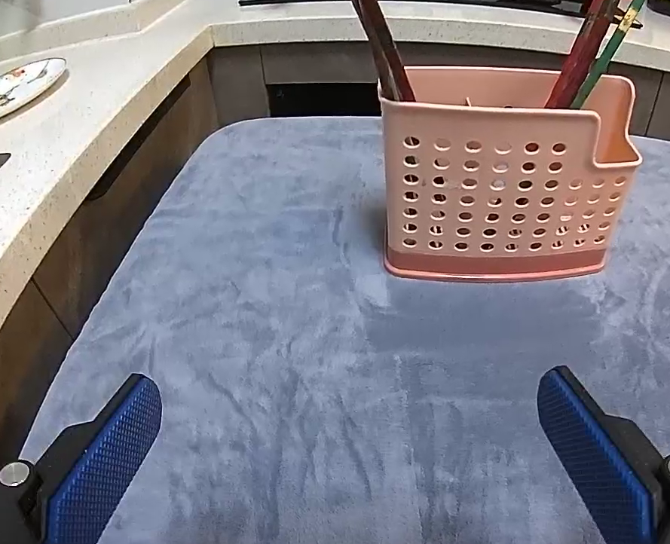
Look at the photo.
the spot at pixel (83,160) depth (from camera) (cm) = 39.8
spatial distance the spot at pixel (219,304) to the pink perforated holder at (500,185) (cm) = 22.2
the grey-blue plush cloth at (315,425) distance from the spot at pixel (642,528) (cm) = 23.5
estimated depth of the spot at pixel (468,176) (cm) = 28.2
the grey-blue plush cloth at (315,425) depth estimate (cm) = 27.7
